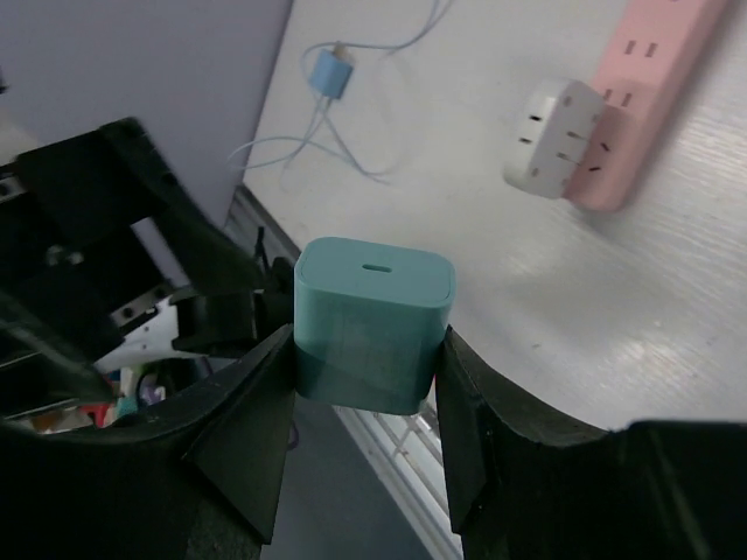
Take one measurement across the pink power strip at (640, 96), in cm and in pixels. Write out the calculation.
Actual span: about 4.7 cm
Endpoints: (597, 74), (668, 110)
Span in the image = sqrt((668 - 597)^2 + (110 - 74)^2) = 80 px
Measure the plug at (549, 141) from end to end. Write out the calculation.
Actual span: about 6.2 cm
Endpoints: (528, 191), (575, 81)
Span in the image = sqrt((575 - 528)^2 + (191 - 81)^2) = 120 px
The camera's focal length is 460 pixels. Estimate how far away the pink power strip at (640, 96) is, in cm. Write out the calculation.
Depth = focal length * actual span / span in the image = 460 * 4.7 / 80 = 27.0 cm
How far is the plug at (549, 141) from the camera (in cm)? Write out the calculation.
Depth = focal length * actual span / span in the image = 460 * 6.2 / 120 = 23.8 cm
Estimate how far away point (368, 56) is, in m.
0.503
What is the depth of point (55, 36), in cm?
52.5
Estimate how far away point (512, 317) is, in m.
0.351
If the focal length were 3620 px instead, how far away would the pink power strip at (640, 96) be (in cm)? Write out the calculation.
Depth = focal length * actual span / span in the image = 3620 * 4.7 / 80 = 212.7 cm
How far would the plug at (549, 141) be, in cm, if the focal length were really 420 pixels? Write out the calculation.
Depth = focal length * actual span / span in the image = 420 * 6.2 / 120 = 21.7 cm
